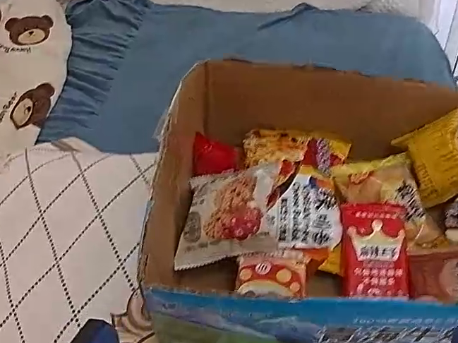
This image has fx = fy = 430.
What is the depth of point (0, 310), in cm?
32.2
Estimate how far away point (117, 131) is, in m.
1.045
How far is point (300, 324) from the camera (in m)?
0.254
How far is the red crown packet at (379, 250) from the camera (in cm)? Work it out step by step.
Actual size ≈ 5.7 cm
Endpoints: (341, 250), (406, 250)
Size in the image = 406 - 341 = 65 px
Distance from the camera = focal length · actual size / size in the image = 430 · 5.7 / 65 = 37.7 cm
